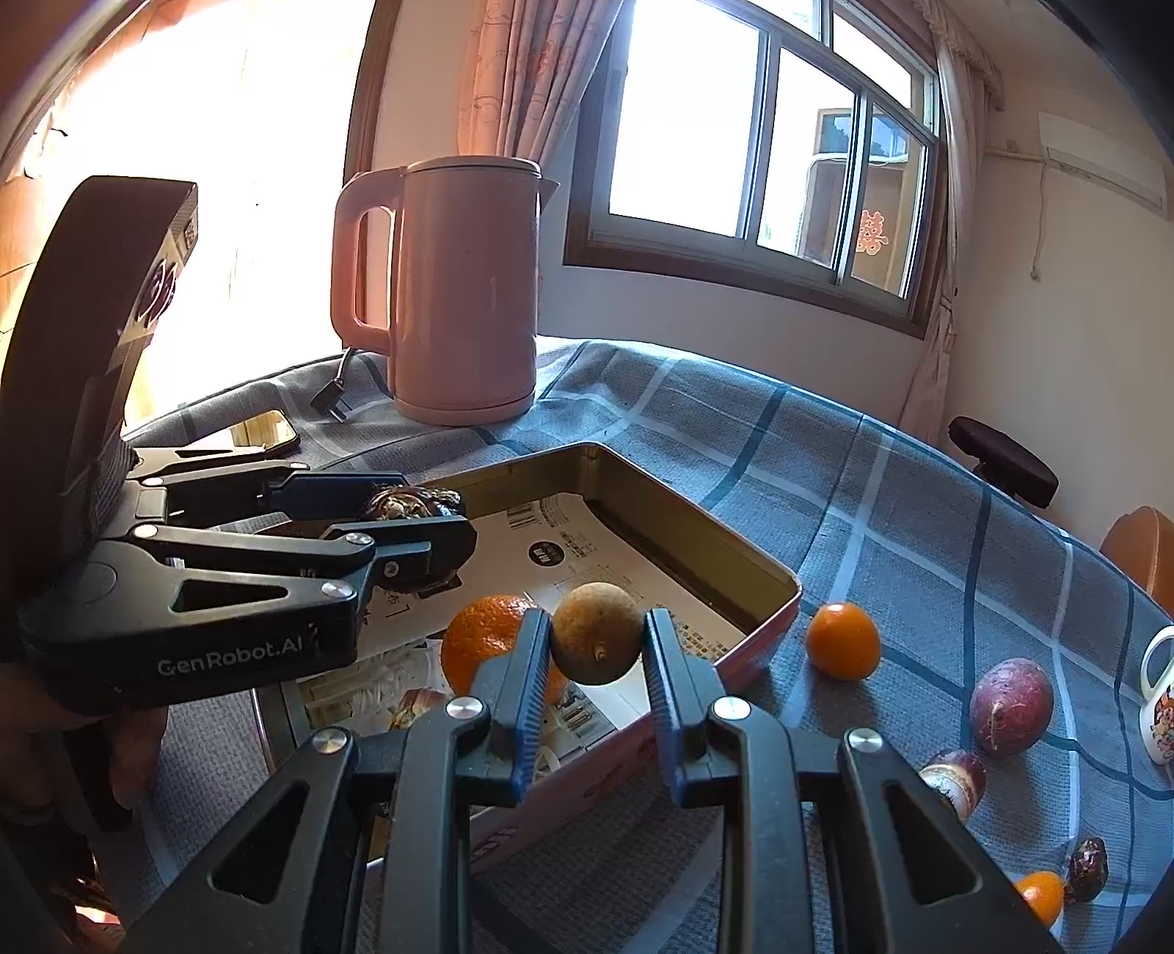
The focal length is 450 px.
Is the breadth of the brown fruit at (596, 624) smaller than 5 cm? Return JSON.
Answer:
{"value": true}
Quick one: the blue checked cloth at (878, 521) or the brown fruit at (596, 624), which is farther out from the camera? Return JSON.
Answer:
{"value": "blue checked cloth"}
